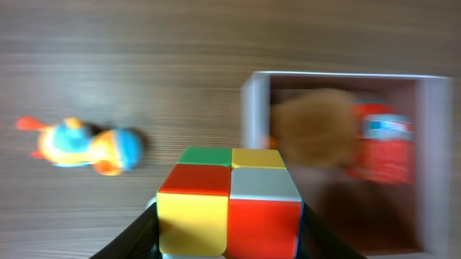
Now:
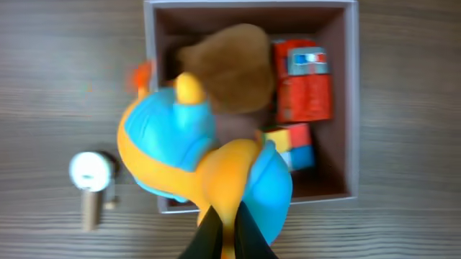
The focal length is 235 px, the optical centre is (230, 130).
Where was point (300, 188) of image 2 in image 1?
[375, 242]
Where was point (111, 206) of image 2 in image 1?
hidden
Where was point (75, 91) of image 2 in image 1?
[157, 136]
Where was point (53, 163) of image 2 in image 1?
[131, 203]
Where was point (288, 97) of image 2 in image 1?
[369, 156]
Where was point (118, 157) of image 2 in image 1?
hidden
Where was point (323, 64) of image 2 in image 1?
[404, 129]
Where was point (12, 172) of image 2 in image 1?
[92, 210]
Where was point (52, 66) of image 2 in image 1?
[139, 111]
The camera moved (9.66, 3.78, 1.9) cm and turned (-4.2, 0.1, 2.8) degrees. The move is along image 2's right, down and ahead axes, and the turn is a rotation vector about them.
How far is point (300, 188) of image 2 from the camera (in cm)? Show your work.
In image 1: (375, 242)
Lens distortion: small
With the camera's turn undone = (375, 242) rotated by (4.2, -0.1, -2.8) degrees = (375, 215)
Parallax in x = 375 - 300 = 75 px
Pixels from centre = 375 - 230 = 145 px
Depth = (focal length * move right - pixels from centre * move ahead) / parallax = (235 * 9.66 - 145 * 1.9) / 75 = (2270.1 - 275.5) / 75 = 1994.6 / 75 = 26.6 cm
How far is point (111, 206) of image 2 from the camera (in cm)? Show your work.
In image 1: hidden, so can't triangulate
Depth: about 29.4 cm
